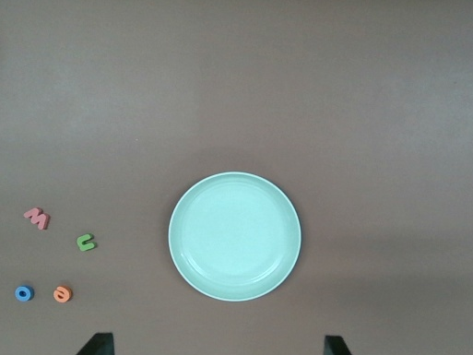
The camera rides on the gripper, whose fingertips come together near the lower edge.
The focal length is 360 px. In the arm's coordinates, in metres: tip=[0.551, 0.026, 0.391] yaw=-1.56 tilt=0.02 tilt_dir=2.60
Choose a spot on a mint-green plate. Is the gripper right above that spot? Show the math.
Mint-green plate: pixel (234, 223)
Where the gripper would land: (239, 217)
Error right in the image ≈ -0.007 m
Error up in the image ≈ -0.009 m
Image right, in the arm's axes = (cos(yaw), sin(yaw)) = (cos(-1.56), sin(-1.56)) = (0.011, -1.000)
Image up, in the arm's axes = (-sin(yaw), cos(yaw)) = (1.000, 0.011)
Move = error right × image right + error up × image up = -0.007 × (0.011, -1.000) + (-0.009) × (1.000, 0.011) = (-0.009, 0.007) m
New position = tip + move = (0.551, 0.026) + (-0.009, 0.007) = (0.542, 0.033) m
Distance to move = √((-0.009)² + 0.007²) = 0.011 m
Lined up (within 0.02 m)? 0.011 < 0.02, so yes
